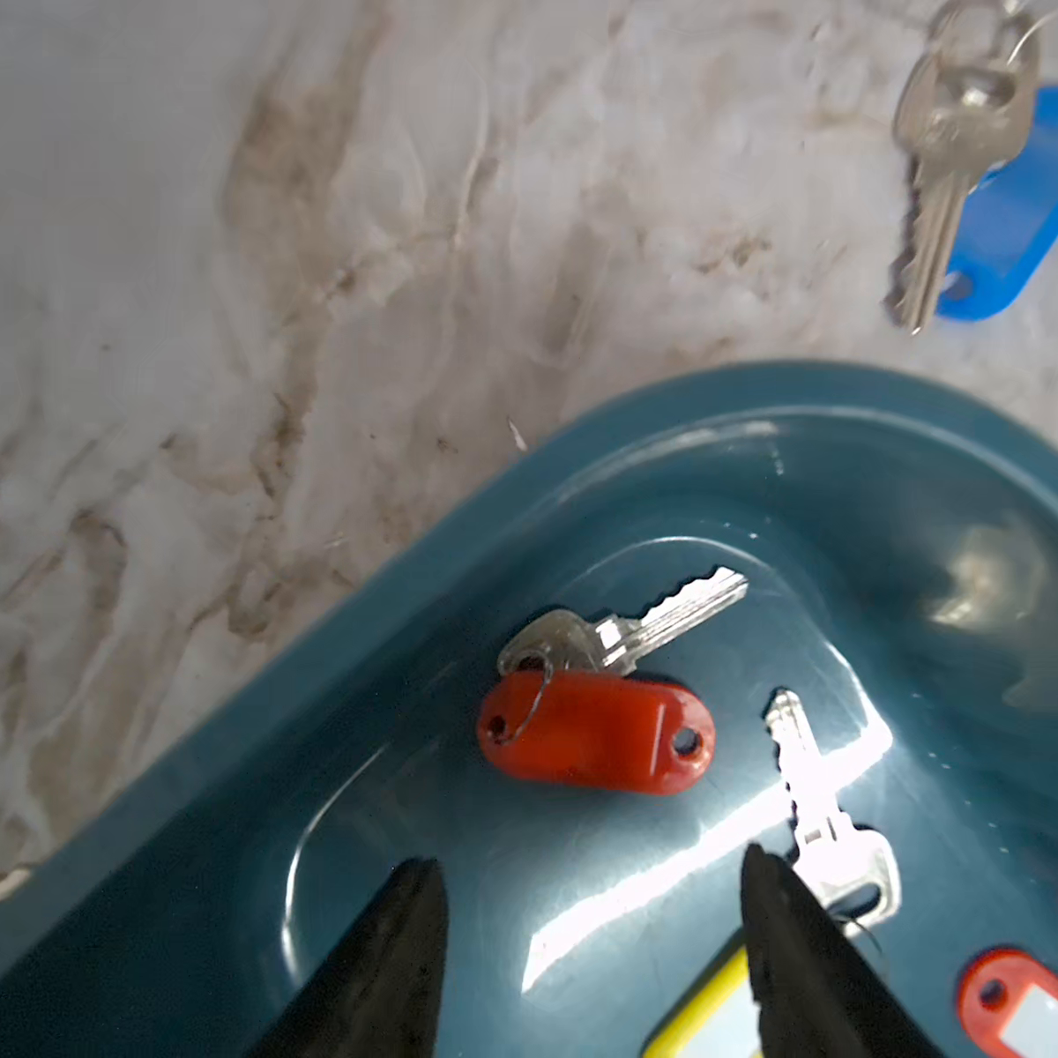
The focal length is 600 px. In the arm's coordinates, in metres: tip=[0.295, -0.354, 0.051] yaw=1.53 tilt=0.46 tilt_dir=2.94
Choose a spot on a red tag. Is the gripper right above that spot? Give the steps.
Red tag: pixel (615, 733)
Going straight down, the gripper lands at: (587, 811)
Offset right in the image ≈ 0.005 m
Offset up in the image ≈ 0.017 m
Image right, in the arm's axes = (cos(yaw), sin(yaw)) = (cos(1.53), sin(1.53)) = (0.041, 0.999)
Image up, in the arm's axes = (-sin(yaw), cos(yaw)) = (-0.999, 0.041)
Move = offset right × image right + offset up × image up = 0.005 × (0.041, 0.999) + 0.017 × (-0.999, 0.041) = (-0.017, 0.006) m
Target = tip + move = (0.295, -0.354) + (-0.017, 0.006) = (0.278, -0.348) m
Distance to move = √((-0.017)² + 0.006²) = 0.018 m
Lined up (within 0.02 m)? 0.018 < 0.02, so yes
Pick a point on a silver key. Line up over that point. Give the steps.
Silver key: pixel (562, 641)
Going straight down, the gripper lands at: (587, 811)
Offset right in the image ≈ -0.005 m
Offset up in the image ≈ 0.033 m
Image right, in the arm's axes = (cos(yaw), sin(yaw)) = (cos(1.53), sin(1.53)) = (0.041, 0.999)
Image up, in the arm's axes = (-sin(yaw), cos(yaw)) = (-0.999, 0.041)
Move = offset right × image right + offset up × image up = -0.005 × (0.041, 0.999) + 0.033 × (-0.999, 0.041) = (-0.033, -0.004) m
Target = tip + move = (0.295, -0.354) + (-0.033, -0.004) = (0.262, -0.358) m
Distance to move = √((-0.033)² + (-0.004)²) = 0.033 m
Lined up to begin with (within 0.02 m)? 0.033 ≥ 0.02, so no
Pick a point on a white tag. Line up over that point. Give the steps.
White tag: pixel (1039, 1019)
Going straight down, the gripper lands at: (587, 811)
Offset right in the image ≈ 0.097 m
Offset up in the image ≈ -0.044 m
Image right, in the arm's axes = (cos(yaw), sin(yaw)) = (cos(1.53), sin(1.53)) = (0.041, 0.999)
Image up, in the arm's axes = (-sin(yaw), cos(yaw)) = (-0.999, 0.041)
Move = offset right × image right + offset up × image up = 0.097 × (0.041, 0.999) + (-0.044) × (-0.999, 0.041) = (0.048, 0.095) m
Target = tip + move = (0.295, -0.354) + (0.048, 0.095) = (0.343, -0.259) m
Distance to move = √(0.048² + 0.095²) = 0.106 m
Lined up to begin with (within 0.02 m)? 0.106 ≥ 0.02, so no
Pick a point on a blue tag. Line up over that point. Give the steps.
Blue tag: pixel (1026, 200)
Going straight down, the gripper lands at: (587, 811)
Offset right in the image ≈ 0.086 m
Offset up in the image ≈ 0.116 m
Image right, in the arm's axes = (cos(yaw), sin(yaw)) = (cos(1.53), sin(1.53)) = (0.041, 0.999)
Image up, in the arm's axes = (-sin(yaw), cos(yaw)) = (-0.999, 0.041)
Move = offset right × image right + offset up × image up = 0.086 × (0.041, 0.999) + 0.116 × (-0.999, 0.041) = (-0.112, 0.091) m
Target = tip + move = (0.295, -0.354) + (-0.112, 0.091) = (0.183, -0.263) m
Distance to move = √((-0.112)² + 0.091²) = 0.144 m
Lined up to begin with (within 0.02 m)? 0.144 ≥ 0.02, so no
